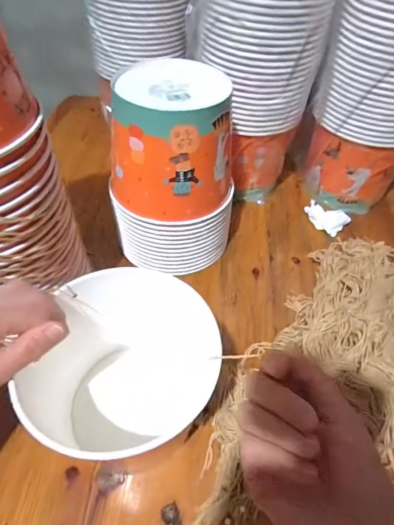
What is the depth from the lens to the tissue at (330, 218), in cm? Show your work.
Edges: (304, 207), (343, 227)
Real span across the line of sight: about 7.2 cm
Apparent span = sqrt((343 - 304)^2 + (227 - 207)^2) = 44 px
Focal length: about 370 px
Depth = focal length * real span / apparent span = 370 * 7.2 / 44 = 60.5 cm
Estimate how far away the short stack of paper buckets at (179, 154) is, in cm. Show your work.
Edges: (175, 58), (173, 275)
Real span across the line of sight: about 28.1 cm
Apparent span = sqrt((175 - 173)^2 + (275 - 58)^2) = 217 px
Depth = focal length * real span / apparent span = 370 * 28.1 / 217 = 47.9 cm
